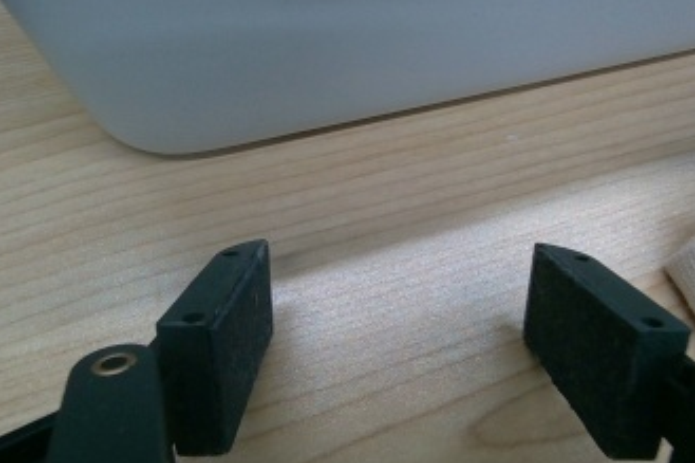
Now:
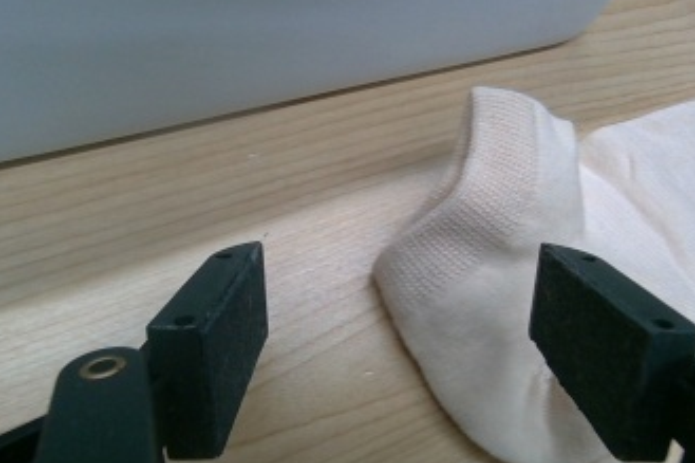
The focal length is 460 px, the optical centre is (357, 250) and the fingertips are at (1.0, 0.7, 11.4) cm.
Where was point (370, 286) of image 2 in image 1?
[661, 284]
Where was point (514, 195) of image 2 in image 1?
out of view
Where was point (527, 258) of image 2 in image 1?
out of view
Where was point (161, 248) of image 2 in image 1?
[435, 226]
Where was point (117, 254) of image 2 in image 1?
[392, 230]
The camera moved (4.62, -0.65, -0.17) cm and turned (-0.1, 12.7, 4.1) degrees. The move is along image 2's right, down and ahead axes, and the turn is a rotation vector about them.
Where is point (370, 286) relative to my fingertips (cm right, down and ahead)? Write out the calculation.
In image 1: (661, 284)
Lens distortion: small
Corrected for the turn = (661, 284) rotated by (0.1, -12.7, -4.1) degrees = (533, 263)
Disparity in x = 533 - 370 = 163 px
Pixels from centre = 533 - 357 = 176 px
Depth = (focal length * move right - pixels from centre * move ahead) / disparity = (460 * 4.62 - 176 * (-0.17)) / 163 = (2125.2 - (-29.92)) / 163 = 2155.12 / 163 = 13.2 cm
Right of the camera = (x - centre x) * depth / focal length = (370 - 357) * 13.2 / 460 = 0.4 cm
Down from the camera = (y - centre y) * depth / focal length = (286 - 250) * 13.2 / 460 = 1.0 cm
Offset = (right, down, depth) - fingertips = (0.4, 1.0, 13.2) - (1.0, 0.7, 11.4) = (-0.6, 0.3, 1.8) cm
Would closing now pinch that exact spot? no
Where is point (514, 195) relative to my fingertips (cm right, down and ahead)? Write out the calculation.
In image 1: out of view, so can't triangulate
Depth ~ 12.4 cm
Right of the camera = (x - centre x) * depth / focal length = (514 - 357) * 12.4 / 460 = 4.2 cm
Down from the camera = (y - centre y) * depth / focal length = (195 - 250) * 12.4 / 460 = -1.5 cm
Offset = (right, down, depth) - fingertips = (4.2, -1.5, 12.4) - (1.0, 0.7, 11.4) = (3.2, -2.2, 1.0) cm
Would closing now pinch that exact spot? no
